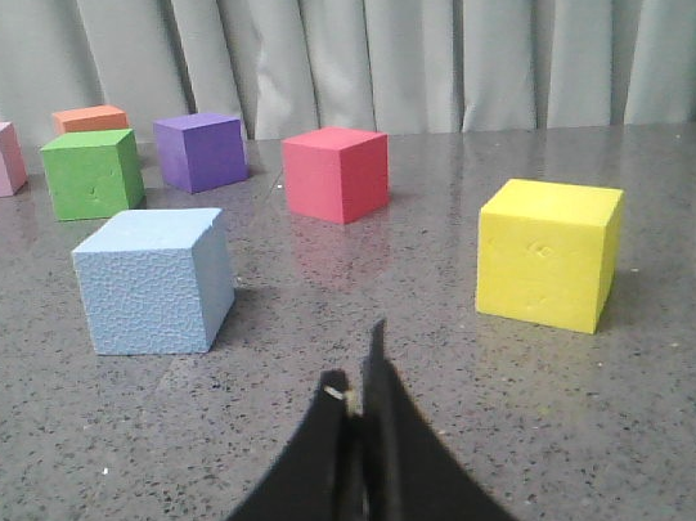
<question>Which image direction, right or left, takes a centred tool away from the green cube located at [90, 166]?</question>
<answer>right</answer>
<question>If columns are counted from the image's right edge, is the green cube located at [90, 166]'s column number minus the red cube located at [336, 176]'s positive or negative?</question>
<answer>positive</answer>
